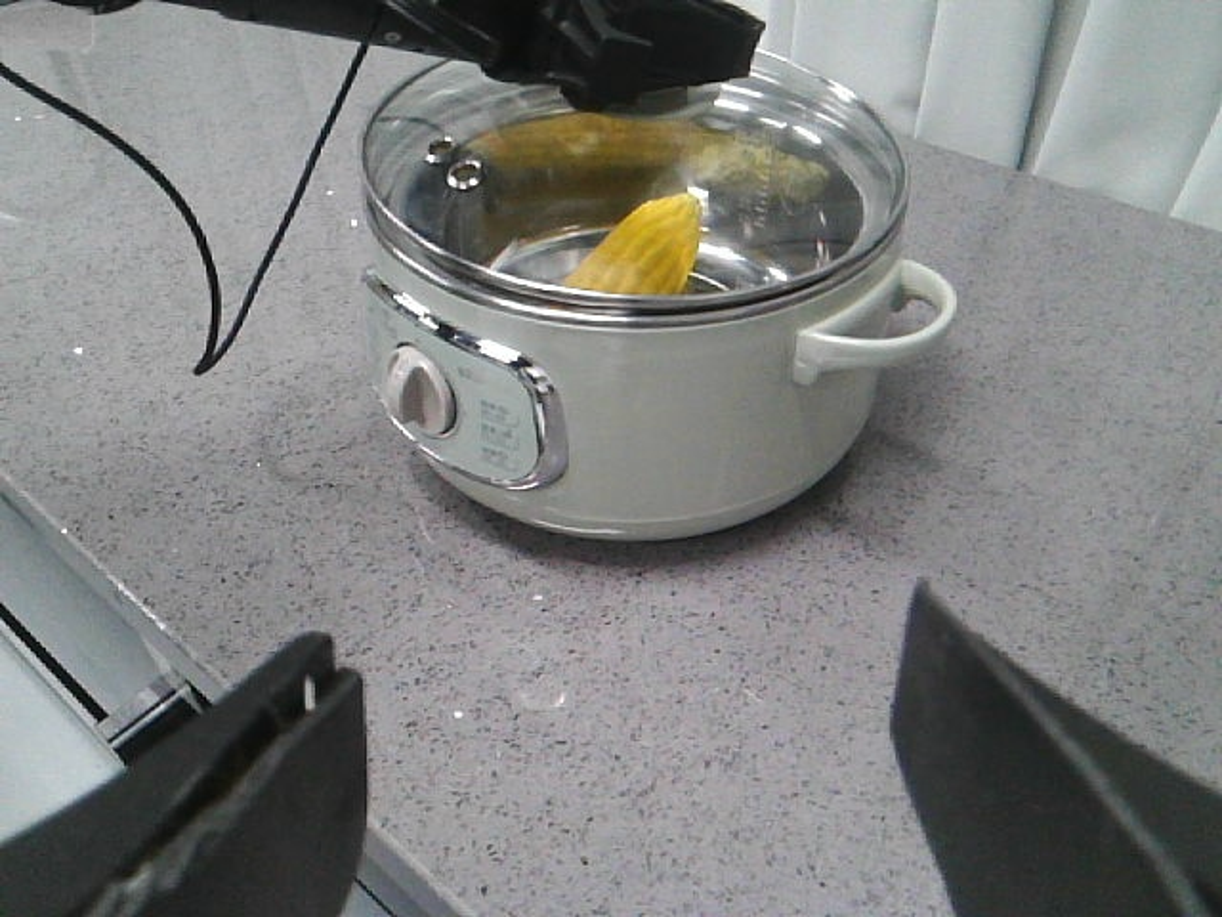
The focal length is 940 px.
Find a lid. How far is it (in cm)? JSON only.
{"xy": [787, 142], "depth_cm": 46.2}
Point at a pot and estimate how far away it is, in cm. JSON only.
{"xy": [634, 415], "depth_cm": 35.7}
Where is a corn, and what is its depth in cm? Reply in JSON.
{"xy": [646, 256], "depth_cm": 44.7}
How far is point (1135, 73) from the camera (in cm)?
62.6
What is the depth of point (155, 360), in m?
0.538
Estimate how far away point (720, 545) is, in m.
0.434
